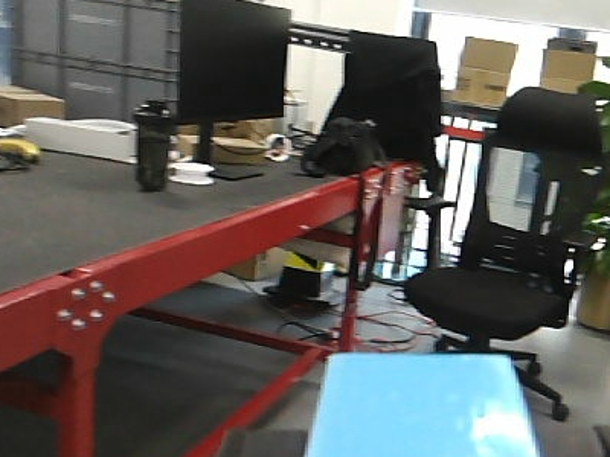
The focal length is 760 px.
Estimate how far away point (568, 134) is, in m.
2.52
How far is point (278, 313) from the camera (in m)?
3.02
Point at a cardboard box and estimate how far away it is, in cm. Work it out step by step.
Pixel: (485, 58)
Edge pixels: (477, 104), (492, 40)
Span in the image = √((492 - 477)² + (104 - 40)²) = 66 px
True span ≈ 26.8 cm
Distance = focal length · true span / span in the image = 760 · 26.8 / 66 = 308.6 cm
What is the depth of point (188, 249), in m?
1.45
